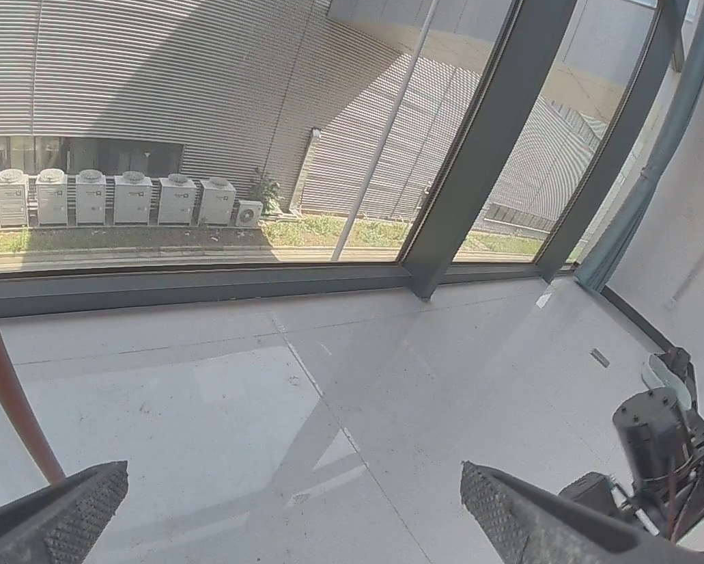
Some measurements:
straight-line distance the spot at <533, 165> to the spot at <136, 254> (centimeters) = 169.6
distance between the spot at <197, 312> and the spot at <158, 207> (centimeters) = 28.0
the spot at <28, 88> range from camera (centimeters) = 41.1
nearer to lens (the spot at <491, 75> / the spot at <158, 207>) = spot at <158, 207>
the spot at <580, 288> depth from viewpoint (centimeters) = 263.6
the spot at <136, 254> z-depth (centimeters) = 74.1
